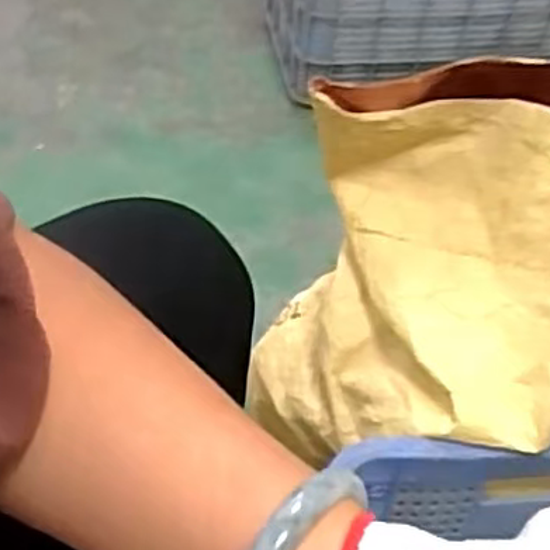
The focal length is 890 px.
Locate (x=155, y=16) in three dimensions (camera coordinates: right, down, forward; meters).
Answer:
(-0.205, -0.445, 1.506)

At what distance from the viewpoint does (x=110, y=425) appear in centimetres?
28.0

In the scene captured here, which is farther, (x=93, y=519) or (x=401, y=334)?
(x=401, y=334)

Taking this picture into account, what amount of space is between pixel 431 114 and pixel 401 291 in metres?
0.133

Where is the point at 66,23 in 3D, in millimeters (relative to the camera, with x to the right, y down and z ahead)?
(-374, -453, 1575)

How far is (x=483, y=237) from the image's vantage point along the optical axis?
0.656 meters

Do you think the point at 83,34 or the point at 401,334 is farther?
the point at 83,34

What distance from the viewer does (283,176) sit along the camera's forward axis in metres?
1.205

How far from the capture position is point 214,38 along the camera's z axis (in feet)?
4.982

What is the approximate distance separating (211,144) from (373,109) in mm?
658

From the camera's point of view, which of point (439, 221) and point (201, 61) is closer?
point (439, 221)

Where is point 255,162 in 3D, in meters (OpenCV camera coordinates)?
(-0.028, -0.158, 1.237)

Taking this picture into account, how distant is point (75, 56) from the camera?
1.444m

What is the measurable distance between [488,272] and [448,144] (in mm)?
104

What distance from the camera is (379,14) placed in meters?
1.303

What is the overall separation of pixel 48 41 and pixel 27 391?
1338 millimetres

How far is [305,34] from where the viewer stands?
4.303 ft

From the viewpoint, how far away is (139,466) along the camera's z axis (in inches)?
10.75

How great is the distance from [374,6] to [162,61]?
1.293 ft

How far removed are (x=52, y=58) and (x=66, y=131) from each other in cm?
14.9

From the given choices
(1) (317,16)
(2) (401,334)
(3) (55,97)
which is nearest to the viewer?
(2) (401,334)

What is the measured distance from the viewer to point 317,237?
1152mm

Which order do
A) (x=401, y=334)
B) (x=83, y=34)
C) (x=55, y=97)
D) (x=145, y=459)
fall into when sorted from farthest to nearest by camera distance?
(x=83, y=34) > (x=55, y=97) > (x=401, y=334) > (x=145, y=459)
